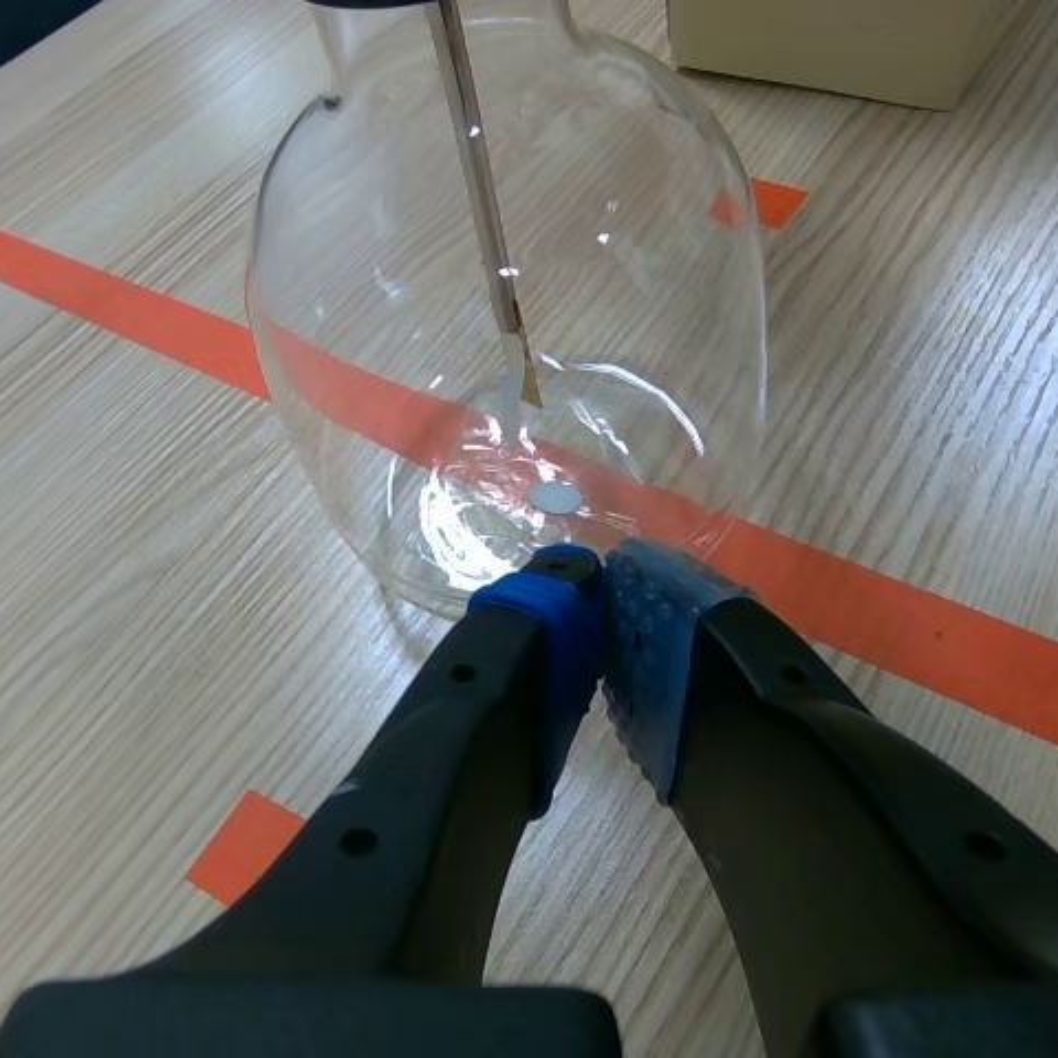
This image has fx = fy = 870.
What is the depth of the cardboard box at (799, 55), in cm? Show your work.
Physical span ≈ 9.7 cm
Edge pixels: (673, 55), (988, 55)
Apparent span = 988 - 673 = 315 px
Depth = focal length * physical span / apparent span = 870 * 9.7 / 315 = 26.8 cm
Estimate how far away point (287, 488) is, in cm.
21.8
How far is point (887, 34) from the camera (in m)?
0.249
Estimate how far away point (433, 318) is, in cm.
12.9
